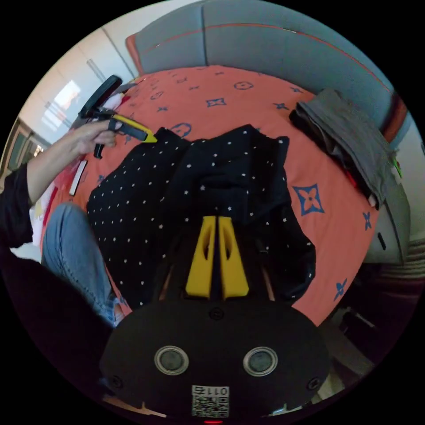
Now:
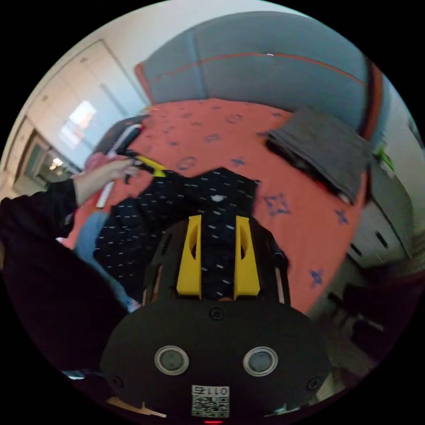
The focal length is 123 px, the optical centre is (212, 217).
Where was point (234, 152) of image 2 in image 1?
[248, 121]
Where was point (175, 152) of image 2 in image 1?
[164, 117]
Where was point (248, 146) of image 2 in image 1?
[265, 117]
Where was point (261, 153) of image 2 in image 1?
[284, 126]
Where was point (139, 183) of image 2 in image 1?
[115, 158]
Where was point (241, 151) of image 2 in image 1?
[257, 120]
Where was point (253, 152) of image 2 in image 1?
[273, 124]
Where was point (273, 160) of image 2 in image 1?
[299, 139]
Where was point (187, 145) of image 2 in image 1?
[181, 109]
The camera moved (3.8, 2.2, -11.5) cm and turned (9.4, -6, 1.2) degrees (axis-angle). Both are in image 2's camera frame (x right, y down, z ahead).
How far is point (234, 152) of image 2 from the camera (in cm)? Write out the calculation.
Same point in image 1: (248, 121)
Lens distortion: too large to triangulate
Depth: about 39.6 cm
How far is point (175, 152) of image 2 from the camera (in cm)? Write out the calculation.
Same point in image 1: (164, 117)
Lens distortion: too large to triangulate
Depth: about 49.4 cm
